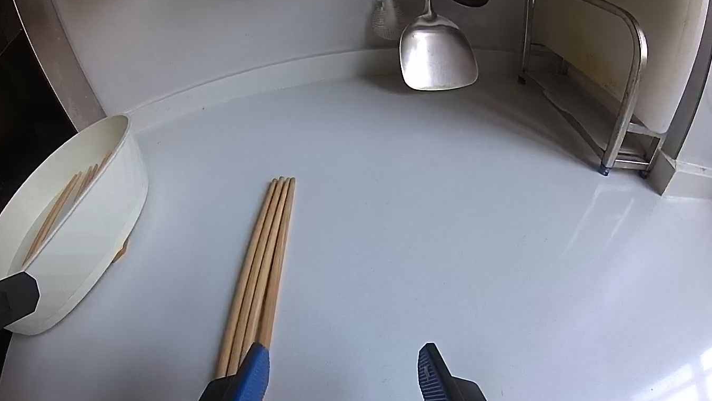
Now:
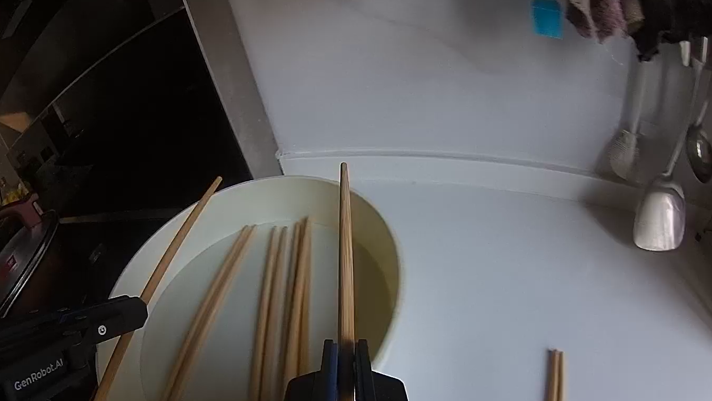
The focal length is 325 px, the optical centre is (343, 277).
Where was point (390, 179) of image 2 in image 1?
[187, 112]
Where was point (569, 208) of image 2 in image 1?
[345, 84]
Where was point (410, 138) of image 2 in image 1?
[193, 73]
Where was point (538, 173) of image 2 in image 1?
[305, 64]
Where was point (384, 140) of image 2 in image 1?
[176, 82]
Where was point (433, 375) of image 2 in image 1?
[173, 227]
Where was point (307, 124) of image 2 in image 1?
[121, 89]
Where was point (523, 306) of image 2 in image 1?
[264, 159]
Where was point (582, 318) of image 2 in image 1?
[330, 152]
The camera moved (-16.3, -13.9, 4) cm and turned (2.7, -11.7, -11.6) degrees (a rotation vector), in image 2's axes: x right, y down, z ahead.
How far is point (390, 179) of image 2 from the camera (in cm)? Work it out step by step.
In image 1: (187, 112)
Lens distortion: too large to triangulate
Estimated depth ~ 42.5 cm
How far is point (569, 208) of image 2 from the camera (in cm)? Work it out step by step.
In image 1: (345, 84)
Lens distortion: too large to triangulate
Estimated depth ~ 34.0 cm
